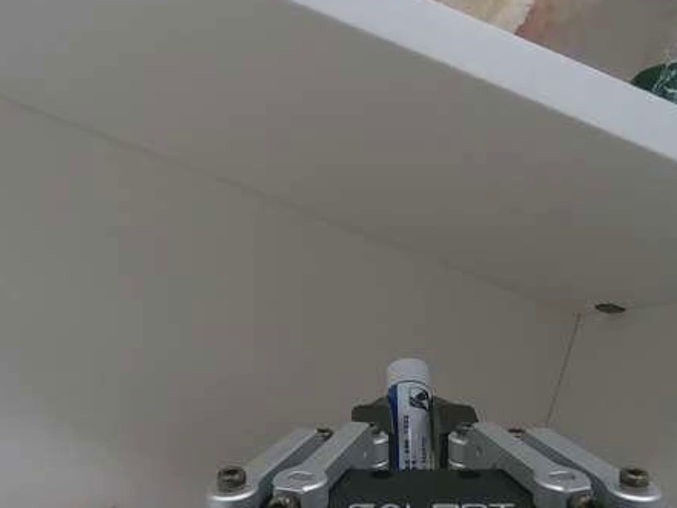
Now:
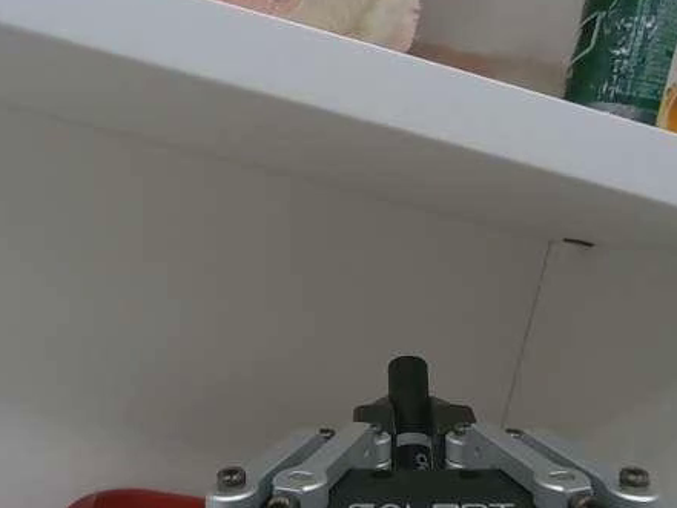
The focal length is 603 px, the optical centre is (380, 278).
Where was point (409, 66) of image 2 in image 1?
[530, 47]
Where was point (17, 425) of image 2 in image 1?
[41, 437]
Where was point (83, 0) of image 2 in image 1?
out of view
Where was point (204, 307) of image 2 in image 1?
[248, 339]
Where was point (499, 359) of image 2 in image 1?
[525, 426]
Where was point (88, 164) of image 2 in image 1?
[163, 194]
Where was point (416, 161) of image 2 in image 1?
[507, 157]
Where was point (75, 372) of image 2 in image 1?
[111, 388]
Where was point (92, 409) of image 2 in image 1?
[120, 428]
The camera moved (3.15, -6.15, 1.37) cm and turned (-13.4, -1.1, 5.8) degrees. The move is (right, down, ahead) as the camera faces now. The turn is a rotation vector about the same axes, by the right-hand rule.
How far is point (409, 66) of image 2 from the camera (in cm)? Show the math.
Same point in image 1: (530, 47)
Lens distortion: small
With the camera's turn undone = (530, 47) rotated by (13.4, 1.1, -5.8) degrees = (528, -154)
Disparity in y = -154 − 66 = -220 px
Pixels from centre = -154 − 278 = -432 px
Depth = (focal length × move down − pixels from centre × move ahead) ÷ disparity = (603 × (-6.15) − (-432) × 1.37) ÷ (-220) = (-3708.45 − (-591.84)) ÷ (-220) = -3116.61 ÷ (-220) = 14.2 cm
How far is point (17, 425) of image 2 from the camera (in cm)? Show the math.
Same point in image 1: (41, 437)
Lens distortion: small
With the camera's turn undone = (41, 437) rotated by (13.4, 1.1, -5.8) degrees = (79, 323)
Disparity in y = 323 − 425 = -102 px
Pixels from centre = 323 − 278 = 45 px
Depth = (focal length × move down − pixels from centre × move ahead) ÷ disparity = (603 × (-6.15) − 45 × 1.37) ÷ (-102) = (-3708.45 − 61.65) ÷ (-102) = -3770.1 ÷ (-102) = 37.0 cm
